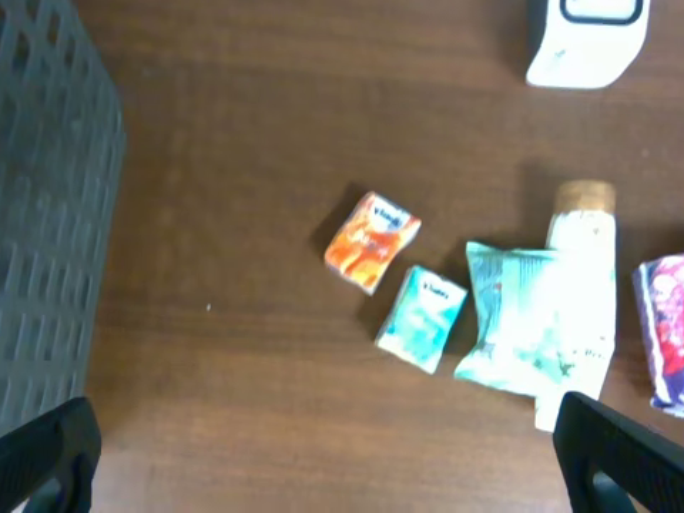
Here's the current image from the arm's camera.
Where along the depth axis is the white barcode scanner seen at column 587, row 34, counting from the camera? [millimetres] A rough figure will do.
Somewhere near 410 millimetres.
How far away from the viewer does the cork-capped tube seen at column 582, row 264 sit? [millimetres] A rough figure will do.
Somewhere near 386 millimetres.
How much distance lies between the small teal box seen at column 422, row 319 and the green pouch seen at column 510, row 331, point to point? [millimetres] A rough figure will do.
I get 69 millimetres.
